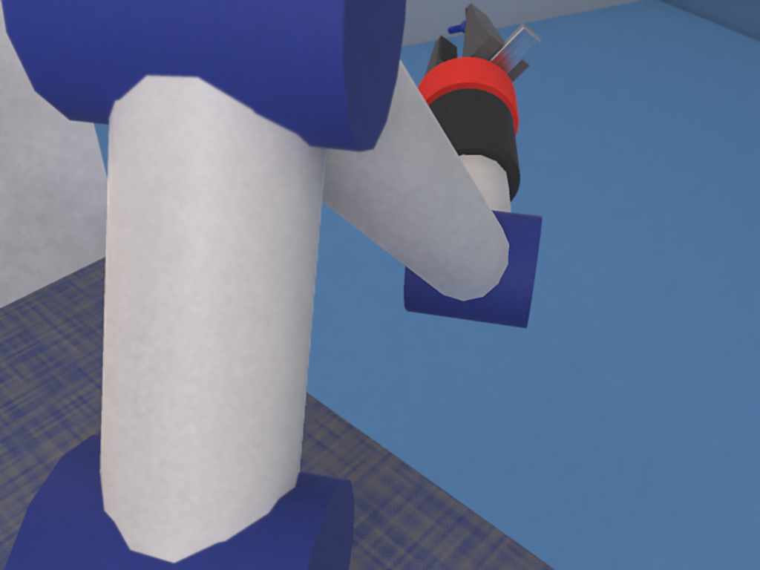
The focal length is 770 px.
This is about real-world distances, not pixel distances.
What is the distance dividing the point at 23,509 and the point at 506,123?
1.205 feet

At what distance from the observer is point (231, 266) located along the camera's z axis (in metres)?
0.160

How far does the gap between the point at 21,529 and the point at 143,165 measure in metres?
0.091

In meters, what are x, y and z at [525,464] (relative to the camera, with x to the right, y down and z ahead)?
(0.296, 0.367, 1.572)

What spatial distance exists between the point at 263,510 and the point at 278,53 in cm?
10.2

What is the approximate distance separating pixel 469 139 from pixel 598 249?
1793mm

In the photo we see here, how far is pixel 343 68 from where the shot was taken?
0.464 feet

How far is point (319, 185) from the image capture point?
17.3 centimetres

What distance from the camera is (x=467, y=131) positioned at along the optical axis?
1.547 feet

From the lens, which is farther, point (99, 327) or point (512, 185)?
point (99, 327)

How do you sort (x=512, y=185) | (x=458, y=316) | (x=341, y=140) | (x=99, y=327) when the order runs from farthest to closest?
(x=99, y=327) > (x=512, y=185) > (x=458, y=316) > (x=341, y=140)

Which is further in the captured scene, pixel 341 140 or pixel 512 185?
pixel 512 185

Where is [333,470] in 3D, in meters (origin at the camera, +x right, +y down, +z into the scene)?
(-0.027, 0.109, 0.453)

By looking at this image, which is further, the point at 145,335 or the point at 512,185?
the point at 512,185

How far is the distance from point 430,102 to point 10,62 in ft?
0.902

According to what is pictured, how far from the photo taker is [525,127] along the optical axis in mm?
2768

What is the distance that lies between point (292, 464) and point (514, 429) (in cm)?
151.7

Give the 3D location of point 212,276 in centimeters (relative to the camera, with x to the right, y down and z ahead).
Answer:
(-3.5, -0.2, 16.0)

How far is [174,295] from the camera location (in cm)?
16.0

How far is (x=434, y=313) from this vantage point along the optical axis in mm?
436

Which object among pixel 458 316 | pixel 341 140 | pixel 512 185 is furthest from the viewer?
pixel 512 185

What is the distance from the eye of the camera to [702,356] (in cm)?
182.6

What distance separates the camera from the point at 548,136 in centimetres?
271.4
